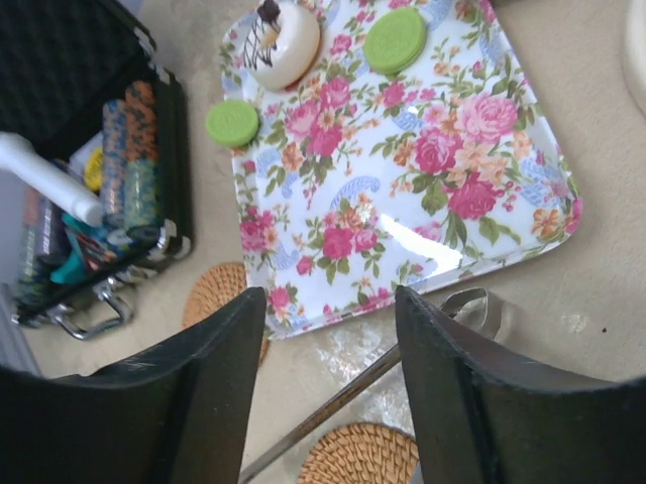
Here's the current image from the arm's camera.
Horizontally in the photo, is the path from the floral tray at <422, 178> to the white donut at <281, 47> to the right or to the left? left
Should the floral tray at <422, 178> go down or up in the frame in order to reach the white donut at <281, 47>? up
